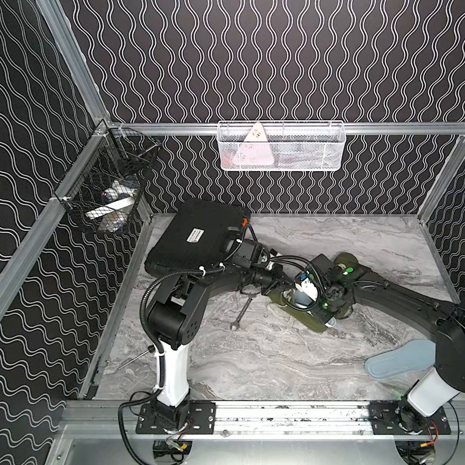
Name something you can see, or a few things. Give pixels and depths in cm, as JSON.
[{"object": "pink triangle card", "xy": [255, 149], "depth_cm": 88.0}, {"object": "white items in black basket", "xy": [118, 197], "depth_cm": 86.8}, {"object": "white wire basket", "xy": [290, 146], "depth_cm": 130.2}, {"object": "black tool case", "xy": [194, 241], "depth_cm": 104.8}, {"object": "black wire basket", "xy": [104, 185], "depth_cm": 96.2}]
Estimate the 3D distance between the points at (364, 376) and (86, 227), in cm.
92.2
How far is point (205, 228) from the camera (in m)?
1.085
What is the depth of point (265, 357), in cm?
86.6
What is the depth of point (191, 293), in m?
0.545
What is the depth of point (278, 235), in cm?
117.2
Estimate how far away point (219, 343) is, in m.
0.891
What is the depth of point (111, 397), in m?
0.800
